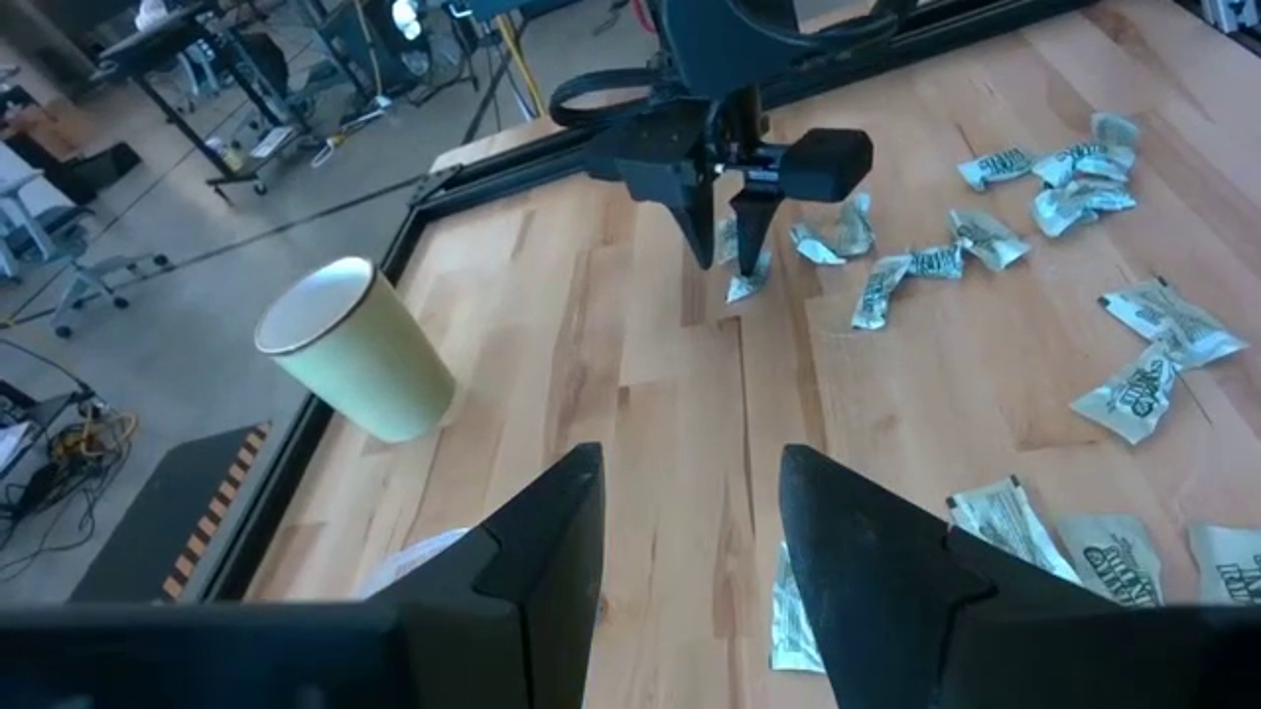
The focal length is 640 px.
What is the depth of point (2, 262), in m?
3.377
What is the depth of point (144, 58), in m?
3.457
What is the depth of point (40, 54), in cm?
359.2
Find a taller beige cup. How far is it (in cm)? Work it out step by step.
Pixel: (339, 333)
Endpoints: (294, 285), (433, 424)
Span in pixels = √((433 - 294)² + (424 - 285)²) = 197 px
Physical span ≈ 13.9 cm
Depth = focal length × physical span / span in pixels = 640 × 13.9 / 197 = 45.2 cm
